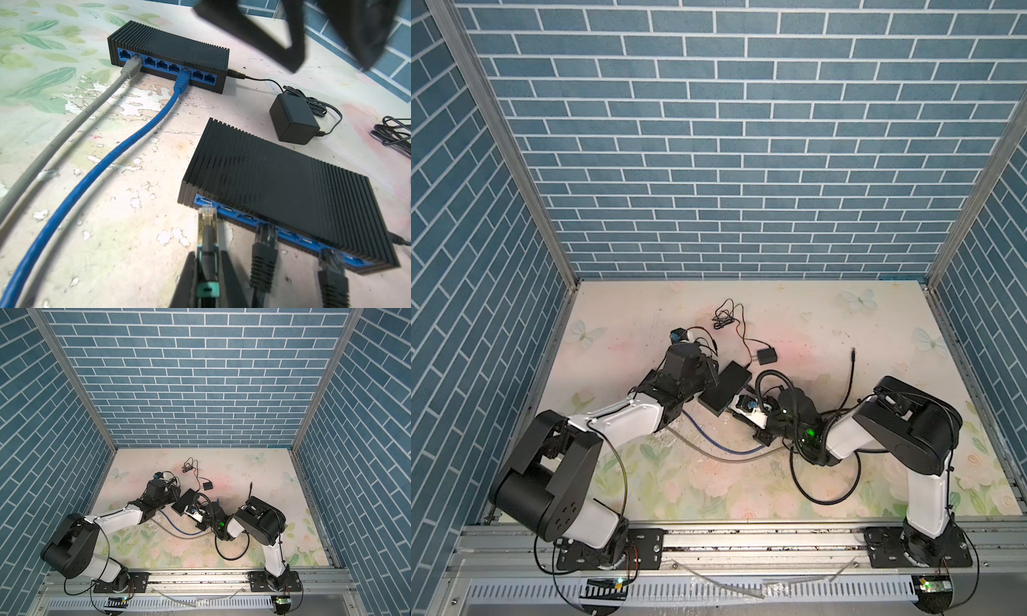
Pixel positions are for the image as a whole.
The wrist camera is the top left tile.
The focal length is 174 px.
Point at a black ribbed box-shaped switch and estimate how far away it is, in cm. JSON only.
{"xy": [275, 186], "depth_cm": 12.0}
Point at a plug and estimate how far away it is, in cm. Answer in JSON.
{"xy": [206, 221], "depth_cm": 9.7}
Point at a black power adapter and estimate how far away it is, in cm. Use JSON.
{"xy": [294, 122], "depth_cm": 17.4}
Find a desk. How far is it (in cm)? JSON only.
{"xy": [115, 213], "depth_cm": 11.5}
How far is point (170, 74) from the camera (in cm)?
21.5
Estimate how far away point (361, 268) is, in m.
0.117
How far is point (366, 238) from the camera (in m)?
0.110
